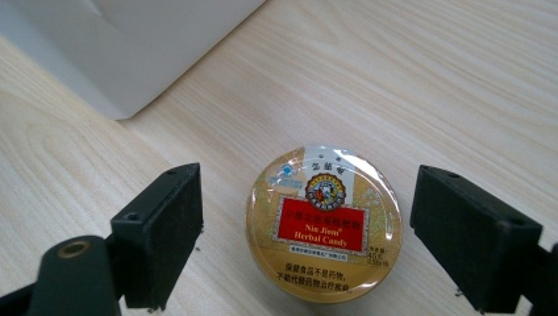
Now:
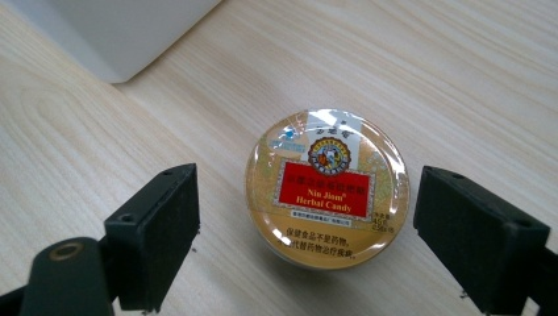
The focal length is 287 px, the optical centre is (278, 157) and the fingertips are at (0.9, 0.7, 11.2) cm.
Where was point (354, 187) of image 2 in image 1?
[350, 222]
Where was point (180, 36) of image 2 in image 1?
[182, 73]
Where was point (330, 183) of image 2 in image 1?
[327, 218]
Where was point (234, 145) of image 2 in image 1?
[234, 179]
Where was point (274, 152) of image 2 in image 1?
[272, 188]
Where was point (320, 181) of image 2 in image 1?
[317, 217]
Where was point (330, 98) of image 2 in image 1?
[325, 131]
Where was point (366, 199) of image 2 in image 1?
[361, 233]
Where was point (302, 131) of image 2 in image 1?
[299, 167]
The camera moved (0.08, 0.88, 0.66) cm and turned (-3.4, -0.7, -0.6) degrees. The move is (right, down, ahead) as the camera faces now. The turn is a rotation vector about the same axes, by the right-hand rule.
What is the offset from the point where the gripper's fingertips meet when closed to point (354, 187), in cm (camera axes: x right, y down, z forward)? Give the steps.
Match in image 1: (350, 222)
Lens distortion: small
Without the rotation = (350, 222) rotated by (3.4, 0.7, 0.6) degrees = (352, 205)
Shift in y = 205 - 187 = 18 px
Pixels from centre = 205 - 157 = 48 px
Depth = (focal length * move down - pixels from centre * move ahead) / shift = (287 * 0.88 - 48 * 0.66) / 18 = (252.56 - 31.68) / 18 = 220.88 / 18 = 12.3 cm
Right of the camera = (x - centre x) * depth / focal length = (354 - 278) * 12.3 / 287 = 3.3 cm
Down from the camera = (y - centre y) * depth / focal length = (187 - 157) * 12.3 / 287 = 1.3 cm
Offset = (right, down, depth) - fingertips = (3.3, 1.3, 12.3) - (0.9, 0.7, 11.2) = (2.4, 0.6, 1.1) cm
Is that point where the fingertips would close? maybe
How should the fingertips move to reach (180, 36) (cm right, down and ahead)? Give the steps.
Match in image 1: (182, 73)
Lens distortion: small
Without the rotation = (182, 73) rotated by (3.4, 0.7, 0.6) degrees = (185, 54)
Shift in y = 54 - 36 = 18 px
Pixels from centre = 54 - 157 = -103 px
Depth = (focal length * move down - pixels from centre * move ahead) / shift = (287 * 0.88 - (-103) * 0.66) / 18 = (252.56 - (-67.98)) / 18 = 320.54 / 18 = 17.8 cm
Right of the camera = (x - centre x) * depth / focal length = (180 - 278) * 17.8 / 287 = -6.1 cm
Down from the camera = (y - centre y) * depth / focal length = (36 - 157) * 17.8 / 287 = -7.5 cm
Offset = (right, down, depth) - fingertips = (-6.1, -7.5, 17.8) - (0.9, 0.7, 11.2) = (-7.0, -8.2, 6.6) cm
Is that point where the fingertips would close? no
